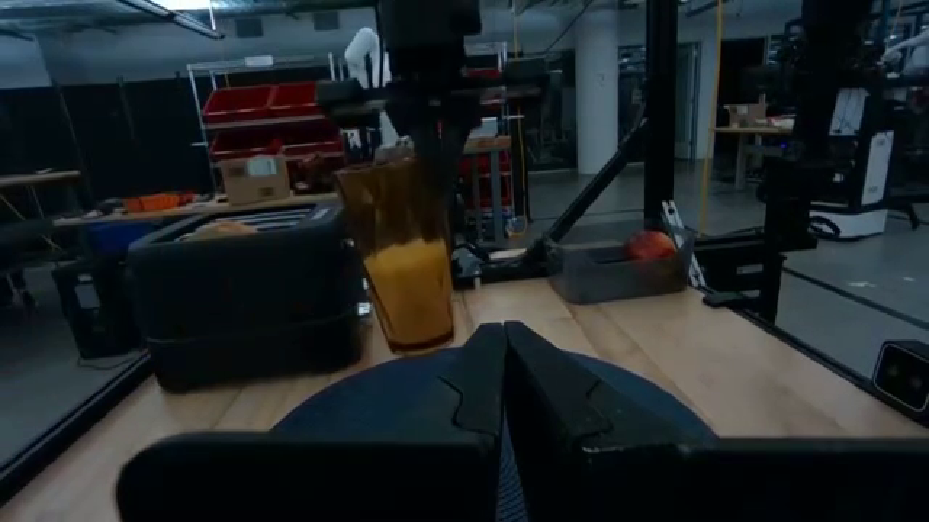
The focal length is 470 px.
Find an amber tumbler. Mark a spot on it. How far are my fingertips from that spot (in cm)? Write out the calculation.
Where the fingertips would meet: pixel (511, 346), depth ≈ 11.0 cm
Amber tumbler: pixel (392, 200), depth ≈ 36.1 cm
Forward = object depth − fingertip depth = 36.1 − 11.0 = 25.1 cm
Right of the fingertips ≈ -6.8 cm
Down from the fingertips ≈ -6.8 cm
Distance = √(forward² + right² + down²) = √(25.1² + (-6.8)² + (-6.8)²) = 26.9 cm
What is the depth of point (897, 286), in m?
2.73
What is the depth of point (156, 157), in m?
4.31
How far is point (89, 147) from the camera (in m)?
4.23
